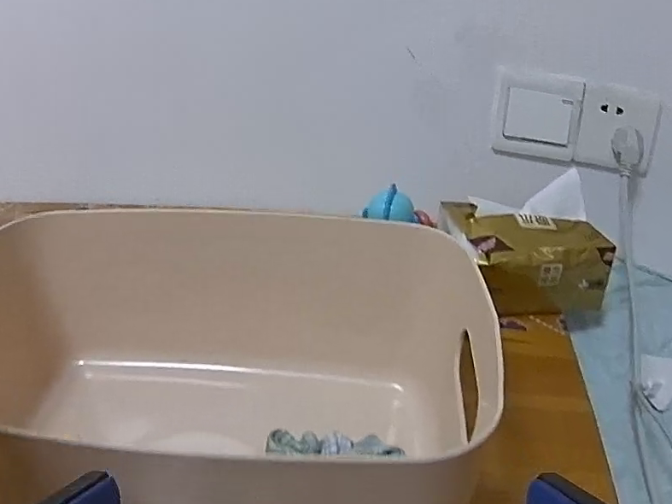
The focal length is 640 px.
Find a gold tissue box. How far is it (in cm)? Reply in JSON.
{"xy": [543, 260], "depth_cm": 48.9}
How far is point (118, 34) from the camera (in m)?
0.590
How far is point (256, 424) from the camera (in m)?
0.396
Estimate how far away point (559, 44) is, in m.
0.548
